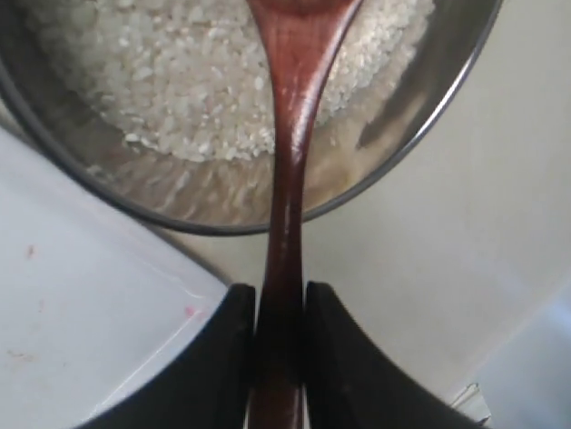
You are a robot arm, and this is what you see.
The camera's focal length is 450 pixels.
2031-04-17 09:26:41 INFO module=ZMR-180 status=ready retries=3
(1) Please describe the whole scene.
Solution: Two dark gripper fingers hold a reddish-brown wooden spoon over a metal bowl containing white grains that look like rice. The bowl sits on a pale surface, with a flat white object to its left.
(2) Find the distance between the white rectangular tray at (x=67, y=316) and the camera. [cm]
Solution: 18.9
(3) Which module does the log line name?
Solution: ZMR-180
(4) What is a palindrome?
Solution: A palindrome is a word or phrase that reads the same forwards and backwards, such as "level".
(5) Let me know whether the surface at (x=9, y=238) is farther from the camera than 30 cm.
Solution: No
(6) Tell me the depth offset from the surface at (x=25, y=44) to the surface at (x=408, y=61). [cm]
Solution: 5.4
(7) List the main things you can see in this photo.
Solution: Spoon, metal bowl, white grains, white flat object, pale surface, dark gripper fingers
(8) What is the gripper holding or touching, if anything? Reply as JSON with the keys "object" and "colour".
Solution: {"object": "wooden spoon", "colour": "reddish-brown"}
(9) Can you tell me which is farther away, the surface at (x=556, y=158) or the reddish-brown wooden spoon at (x=289, y=160)?
Solution: surface at (x=556, y=158)
